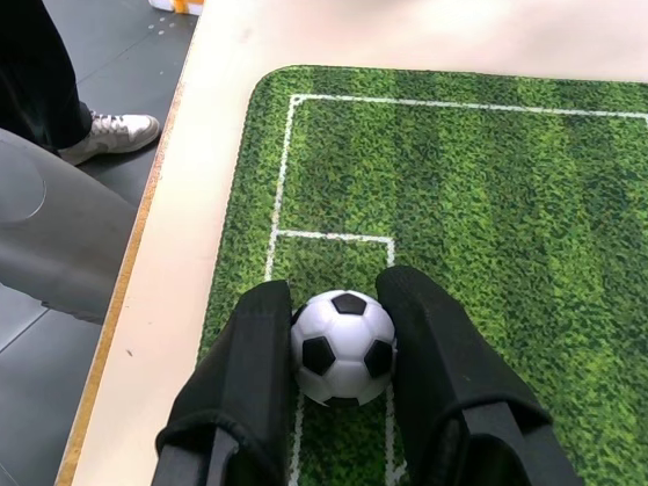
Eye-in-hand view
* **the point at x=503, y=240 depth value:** 4.5 inches.
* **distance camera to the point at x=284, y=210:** 4.7 inches.
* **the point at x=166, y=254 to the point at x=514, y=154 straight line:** 3.8 inches.
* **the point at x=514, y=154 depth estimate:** 5.0 inches.
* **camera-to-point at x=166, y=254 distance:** 4.4 inches.
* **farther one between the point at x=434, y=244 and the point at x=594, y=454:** The point at x=434, y=244.
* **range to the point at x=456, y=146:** 5.1 inches.
